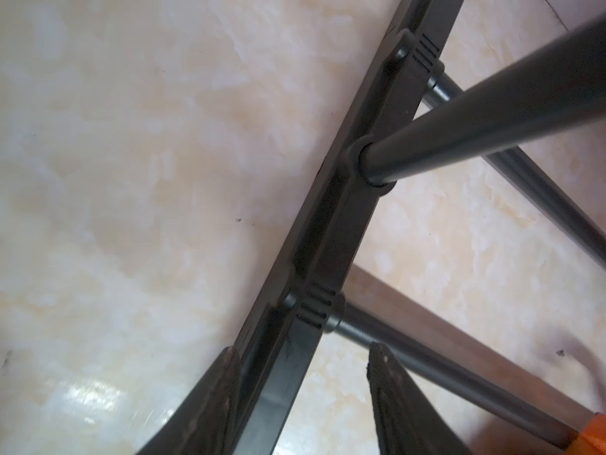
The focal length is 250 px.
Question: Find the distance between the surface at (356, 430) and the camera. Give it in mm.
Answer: 172

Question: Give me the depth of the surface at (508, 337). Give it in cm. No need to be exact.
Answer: 22

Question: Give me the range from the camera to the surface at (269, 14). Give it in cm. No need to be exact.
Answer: 15

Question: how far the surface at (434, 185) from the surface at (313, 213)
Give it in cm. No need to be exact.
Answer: 11

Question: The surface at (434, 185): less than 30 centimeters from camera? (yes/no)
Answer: Yes

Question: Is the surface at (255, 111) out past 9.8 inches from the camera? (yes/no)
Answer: No

